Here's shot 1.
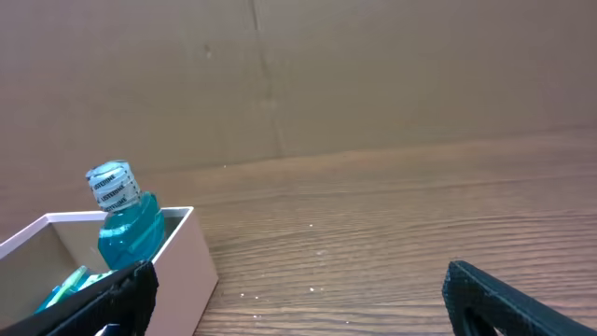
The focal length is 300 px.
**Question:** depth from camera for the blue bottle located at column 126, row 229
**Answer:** 9.4 inches

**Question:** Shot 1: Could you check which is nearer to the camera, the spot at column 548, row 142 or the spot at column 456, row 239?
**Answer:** The spot at column 456, row 239

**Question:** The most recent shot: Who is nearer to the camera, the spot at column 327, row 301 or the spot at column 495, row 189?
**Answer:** The spot at column 327, row 301

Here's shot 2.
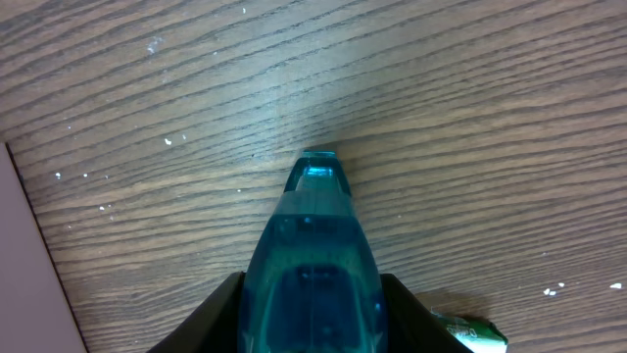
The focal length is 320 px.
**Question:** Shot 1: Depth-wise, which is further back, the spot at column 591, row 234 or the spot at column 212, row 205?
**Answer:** The spot at column 212, row 205

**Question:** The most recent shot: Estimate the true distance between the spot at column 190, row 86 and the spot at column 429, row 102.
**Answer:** 5.6 inches

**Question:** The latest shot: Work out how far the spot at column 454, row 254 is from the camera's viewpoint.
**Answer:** 8.1 inches

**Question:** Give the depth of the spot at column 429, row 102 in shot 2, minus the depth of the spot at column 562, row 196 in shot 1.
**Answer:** -8.1 inches

